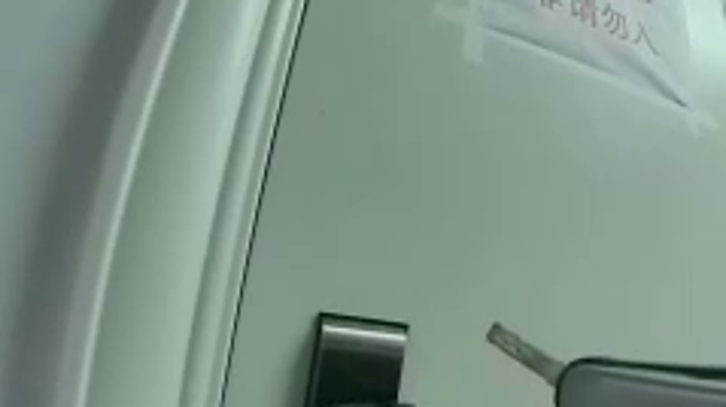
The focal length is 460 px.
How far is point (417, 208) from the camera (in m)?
0.365
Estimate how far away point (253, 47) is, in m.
0.347
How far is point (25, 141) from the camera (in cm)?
29.1
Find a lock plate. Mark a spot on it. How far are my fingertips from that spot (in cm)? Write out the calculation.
Where the fingertips would meet: at (400, 397), depth ≈ 11.0 cm
Lock plate: at (363, 356), depth ≈ 32.1 cm
Forward = object depth - fingertip depth = 32.1 - 11.0 = 21.1 cm
Right of the fingertips ≈ -1.2 cm
Down from the fingertips ≈ 7.1 cm
Straight-line distance = √(forward² + right² + down²) = √(21.1² + (-1.2)² + 7.1²) = 22.3 cm
